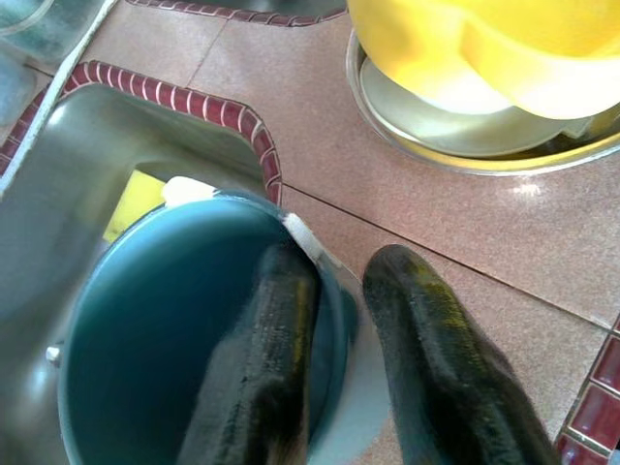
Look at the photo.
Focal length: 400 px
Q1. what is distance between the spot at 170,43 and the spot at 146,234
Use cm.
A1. 24.7 cm.

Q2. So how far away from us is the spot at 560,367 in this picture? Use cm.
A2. 13.5 cm.

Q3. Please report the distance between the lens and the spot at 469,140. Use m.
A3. 0.174 m.

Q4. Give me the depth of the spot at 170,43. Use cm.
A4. 30.6 cm.

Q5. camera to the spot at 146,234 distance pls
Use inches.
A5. 4.7 in.

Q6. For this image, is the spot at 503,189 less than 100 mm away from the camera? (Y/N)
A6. N.

